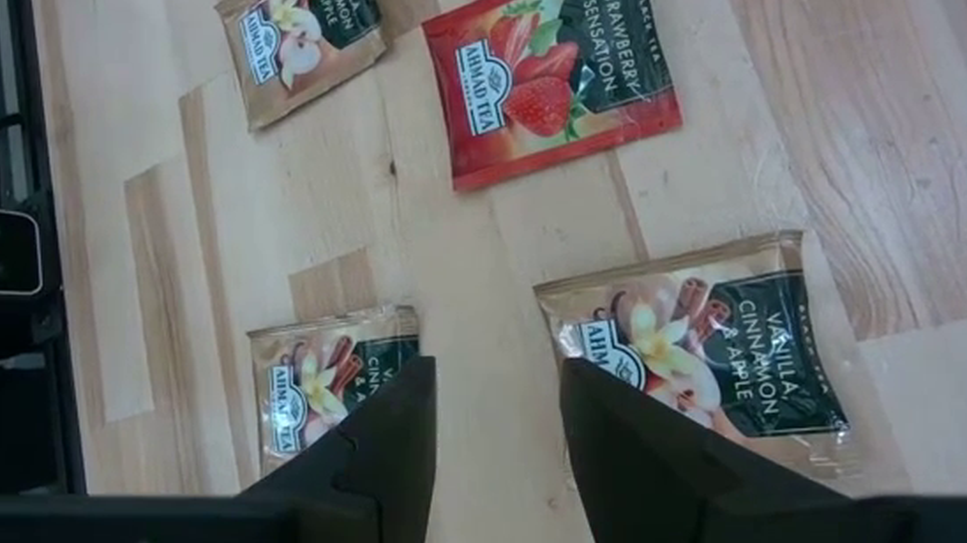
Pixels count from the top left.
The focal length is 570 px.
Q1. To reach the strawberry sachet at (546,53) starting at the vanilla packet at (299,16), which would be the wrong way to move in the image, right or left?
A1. left

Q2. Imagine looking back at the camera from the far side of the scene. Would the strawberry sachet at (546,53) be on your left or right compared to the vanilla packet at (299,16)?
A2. left

